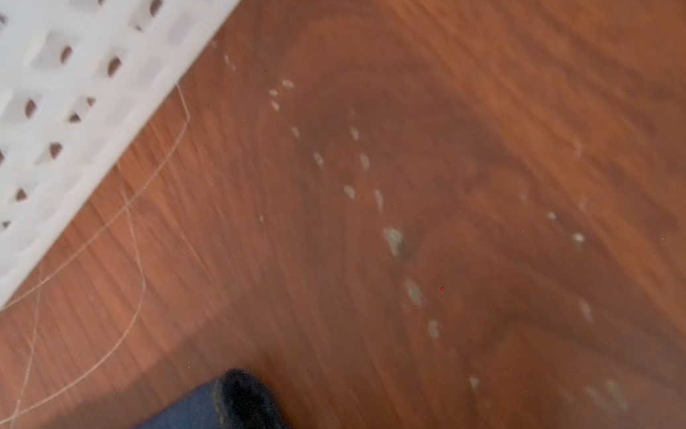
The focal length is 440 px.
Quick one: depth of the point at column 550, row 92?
0.086 m
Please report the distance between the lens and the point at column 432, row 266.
0.091 m
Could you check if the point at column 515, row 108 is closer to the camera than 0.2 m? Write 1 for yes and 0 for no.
1
